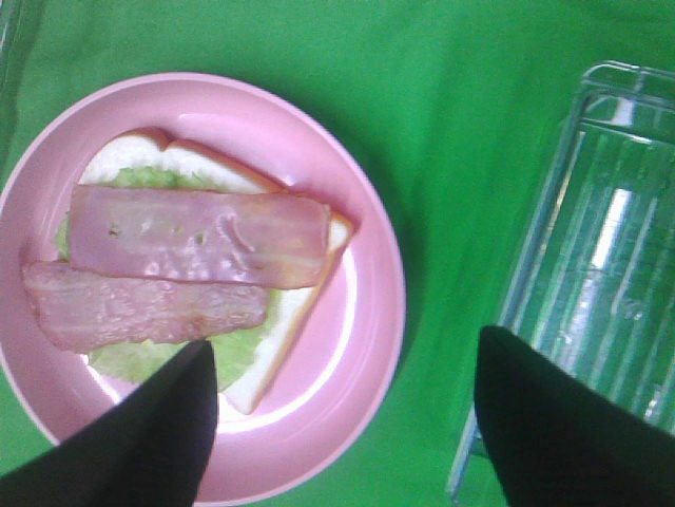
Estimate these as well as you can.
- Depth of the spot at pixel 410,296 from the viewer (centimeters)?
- Roughly 26.9cm from the viewpoint.
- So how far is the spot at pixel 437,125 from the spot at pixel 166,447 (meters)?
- Best guess: 0.206m.
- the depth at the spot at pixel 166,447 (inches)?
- I'd say 3.5in.
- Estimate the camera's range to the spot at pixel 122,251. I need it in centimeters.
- The depth is 25.0cm.
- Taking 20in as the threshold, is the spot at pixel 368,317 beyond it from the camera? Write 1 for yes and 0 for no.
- 0
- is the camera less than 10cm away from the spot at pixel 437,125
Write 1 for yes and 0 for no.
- 0
